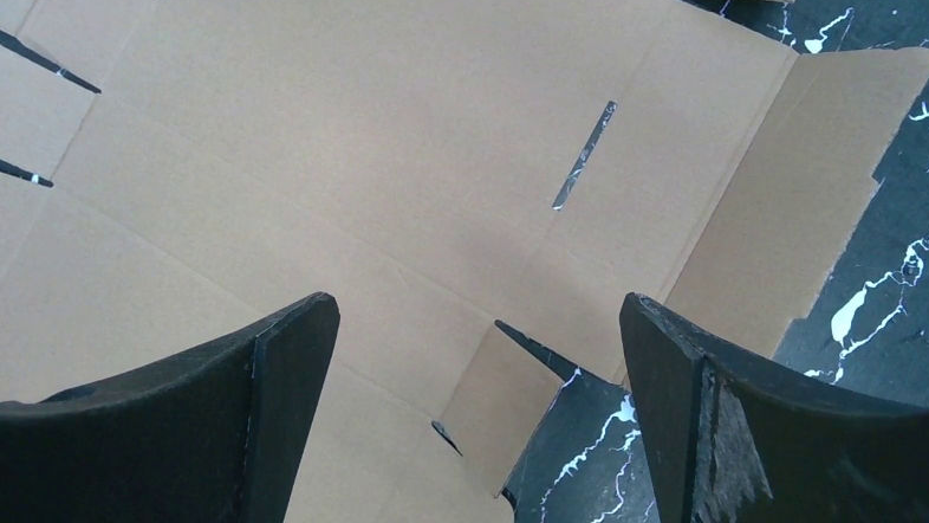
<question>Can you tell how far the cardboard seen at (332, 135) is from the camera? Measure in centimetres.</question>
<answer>Approximately 26.6 centimetres.</answer>
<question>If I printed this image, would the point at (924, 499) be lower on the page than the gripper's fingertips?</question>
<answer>Yes.</answer>
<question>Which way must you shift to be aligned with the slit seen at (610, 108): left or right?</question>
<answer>I'd say right.</answer>
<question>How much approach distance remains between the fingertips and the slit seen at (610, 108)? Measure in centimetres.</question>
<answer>Something like 12.8 centimetres.</answer>
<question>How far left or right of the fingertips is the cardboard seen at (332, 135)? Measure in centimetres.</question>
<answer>Should be 7.8 centimetres to the left.</answer>
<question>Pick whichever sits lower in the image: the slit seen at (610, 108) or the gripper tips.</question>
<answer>The gripper tips are lower in the image.</answer>
